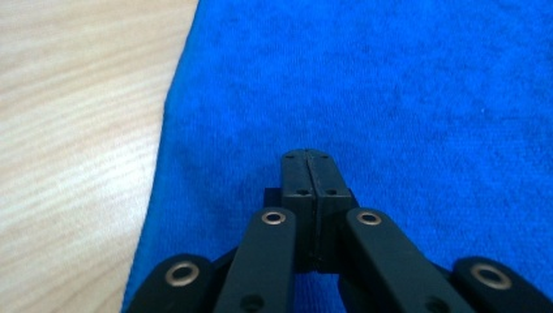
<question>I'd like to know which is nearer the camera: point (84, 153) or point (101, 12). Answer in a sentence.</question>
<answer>Weighing point (84, 153) against point (101, 12) for camera distance, the nearer is point (84, 153).</answer>
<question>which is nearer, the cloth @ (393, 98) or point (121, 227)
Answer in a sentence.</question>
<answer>The cloth @ (393, 98) and point (121, 227) differ in depth, and the closer of them is point (121, 227).</answer>
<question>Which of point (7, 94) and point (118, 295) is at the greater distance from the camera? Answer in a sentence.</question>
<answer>Of the two, point (7, 94) and point (118, 295), the farther is point (7, 94).</answer>
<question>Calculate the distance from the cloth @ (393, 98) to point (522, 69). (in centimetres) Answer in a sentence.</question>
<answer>Measured point to point, the cloth @ (393, 98) and point (522, 69) are 7.8cm apart.</answer>
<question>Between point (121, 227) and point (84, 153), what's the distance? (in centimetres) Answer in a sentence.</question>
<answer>The Euclidean distance from point (121, 227) to point (84, 153) measures 4.2cm.</answer>
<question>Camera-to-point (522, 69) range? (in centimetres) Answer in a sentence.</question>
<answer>The distance from the camera to point (522, 69) is 15.6cm.</answer>
